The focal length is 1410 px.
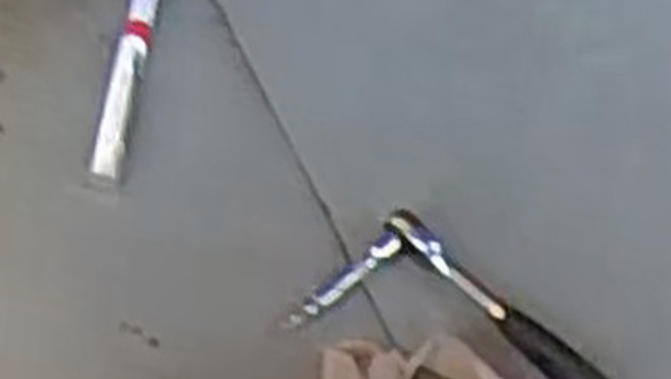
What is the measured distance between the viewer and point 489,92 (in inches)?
31.25

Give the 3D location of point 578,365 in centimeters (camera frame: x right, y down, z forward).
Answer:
(11.4, 8.3, 67.2)

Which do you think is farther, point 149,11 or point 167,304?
point 149,11

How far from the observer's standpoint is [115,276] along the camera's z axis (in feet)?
2.294

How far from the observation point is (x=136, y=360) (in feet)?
2.193

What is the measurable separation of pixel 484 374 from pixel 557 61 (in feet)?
0.718

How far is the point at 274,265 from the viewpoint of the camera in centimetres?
71.0

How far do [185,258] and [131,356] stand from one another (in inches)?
2.53

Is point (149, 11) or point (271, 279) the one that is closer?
point (271, 279)

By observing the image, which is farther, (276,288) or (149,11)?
(149,11)

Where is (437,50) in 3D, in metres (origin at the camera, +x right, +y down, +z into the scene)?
(0.057, -0.078, 0.804)

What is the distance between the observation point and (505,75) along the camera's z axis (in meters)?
0.798

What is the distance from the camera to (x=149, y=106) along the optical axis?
783 mm

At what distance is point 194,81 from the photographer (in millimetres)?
797

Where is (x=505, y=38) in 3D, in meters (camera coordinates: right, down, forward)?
(0.094, -0.084, 0.806)

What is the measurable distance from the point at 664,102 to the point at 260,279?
251 millimetres

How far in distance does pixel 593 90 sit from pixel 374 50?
0.122 meters

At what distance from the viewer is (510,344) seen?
67.3 cm

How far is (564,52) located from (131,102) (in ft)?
0.795

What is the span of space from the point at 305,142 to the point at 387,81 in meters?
0.060

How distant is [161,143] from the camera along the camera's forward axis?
768mm
